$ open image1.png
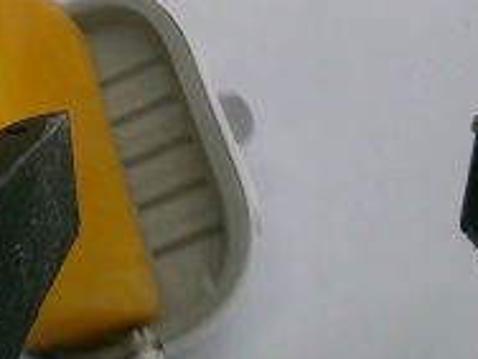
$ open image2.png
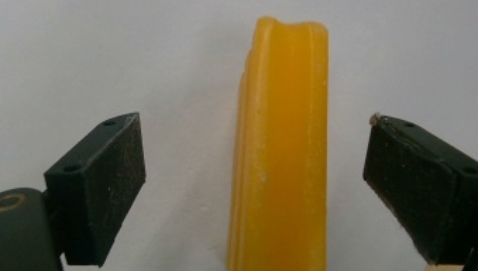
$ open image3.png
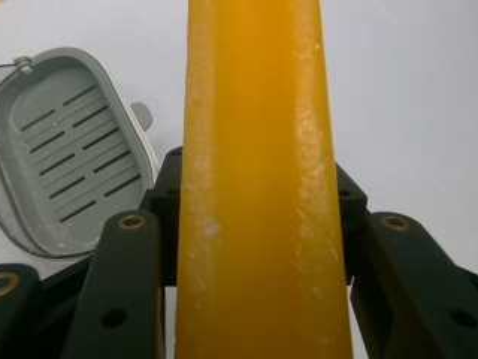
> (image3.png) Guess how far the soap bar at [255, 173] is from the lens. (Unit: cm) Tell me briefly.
I'd estimate 8 centimetres.
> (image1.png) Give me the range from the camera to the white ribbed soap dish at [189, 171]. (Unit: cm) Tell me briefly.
Close to 19 centimetres.
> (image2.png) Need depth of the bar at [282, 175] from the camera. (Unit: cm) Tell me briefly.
That's 11 centimetres.
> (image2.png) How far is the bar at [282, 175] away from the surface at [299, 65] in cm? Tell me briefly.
About 5 centimetres apart.
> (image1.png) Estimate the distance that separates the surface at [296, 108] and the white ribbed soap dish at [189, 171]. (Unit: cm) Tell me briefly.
That's roughly 9 centimetres.
